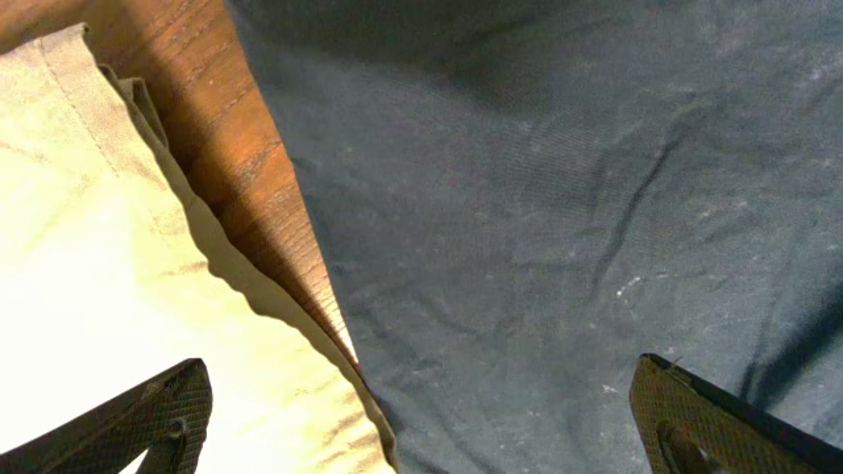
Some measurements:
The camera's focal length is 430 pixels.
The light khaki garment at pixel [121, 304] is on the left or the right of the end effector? Left.
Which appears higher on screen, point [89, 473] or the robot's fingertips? The robot's fingertips.
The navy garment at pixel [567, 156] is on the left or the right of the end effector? Right.
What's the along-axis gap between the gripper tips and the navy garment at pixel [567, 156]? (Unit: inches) Approx. 3.8 inches.
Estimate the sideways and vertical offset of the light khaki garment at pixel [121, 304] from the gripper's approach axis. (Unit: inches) 5.9 inches left, then 1.9 inches down.
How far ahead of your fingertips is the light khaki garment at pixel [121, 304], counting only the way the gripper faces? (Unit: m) Approx. 0.105 meters.
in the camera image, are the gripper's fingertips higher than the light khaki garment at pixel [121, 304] No.
